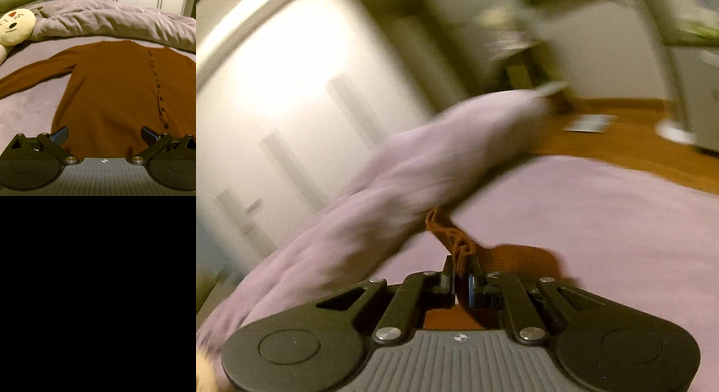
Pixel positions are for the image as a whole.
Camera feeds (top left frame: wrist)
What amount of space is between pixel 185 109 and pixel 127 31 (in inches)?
16.71

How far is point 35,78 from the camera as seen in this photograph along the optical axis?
30.9 centimetres

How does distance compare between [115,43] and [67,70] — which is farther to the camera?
[115,43]

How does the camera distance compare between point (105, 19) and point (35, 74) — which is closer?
point (35, 74)

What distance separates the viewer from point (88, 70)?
0.32 metres

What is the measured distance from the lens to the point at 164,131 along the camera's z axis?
191 millimetres

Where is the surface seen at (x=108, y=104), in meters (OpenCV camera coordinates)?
(0.022, 0.013, 0.244)

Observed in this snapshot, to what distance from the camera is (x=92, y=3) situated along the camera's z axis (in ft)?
1.92

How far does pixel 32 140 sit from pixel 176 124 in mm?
252

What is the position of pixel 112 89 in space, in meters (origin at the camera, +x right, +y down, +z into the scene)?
(0.034, -0.021, 0.271)

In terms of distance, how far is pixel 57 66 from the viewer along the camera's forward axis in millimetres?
331

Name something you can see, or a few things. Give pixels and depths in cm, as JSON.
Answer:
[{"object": "bed", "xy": [21, 108], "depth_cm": 25.2}, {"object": "cardigan", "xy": [111, 90], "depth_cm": 26.8}]

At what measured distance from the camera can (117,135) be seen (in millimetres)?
197

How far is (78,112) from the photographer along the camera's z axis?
23.5cm

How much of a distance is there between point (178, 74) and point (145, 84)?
0.510 ft

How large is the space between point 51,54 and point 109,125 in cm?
37.1

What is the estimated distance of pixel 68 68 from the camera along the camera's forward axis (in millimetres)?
320

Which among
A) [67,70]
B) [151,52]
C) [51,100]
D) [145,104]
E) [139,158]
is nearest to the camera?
[139,158]
